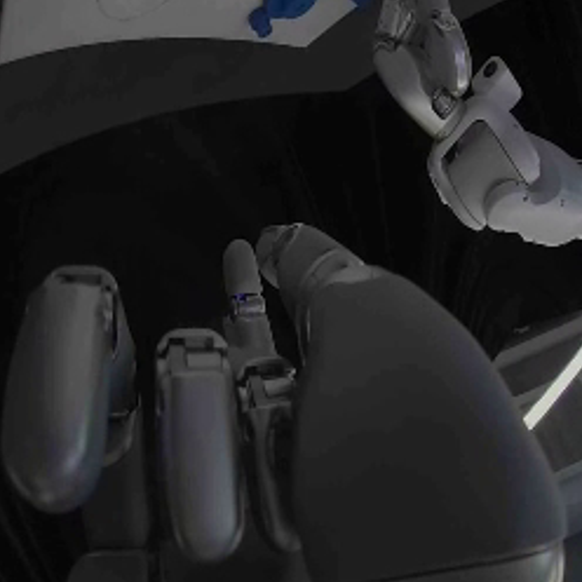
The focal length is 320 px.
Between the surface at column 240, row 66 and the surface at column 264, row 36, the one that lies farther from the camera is the surface at column 240, row 66.
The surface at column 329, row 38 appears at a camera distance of 40.3 cm.
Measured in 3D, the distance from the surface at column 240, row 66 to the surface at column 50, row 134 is 22.5 cm.
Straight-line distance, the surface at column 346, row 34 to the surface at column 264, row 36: 20.8 cm.
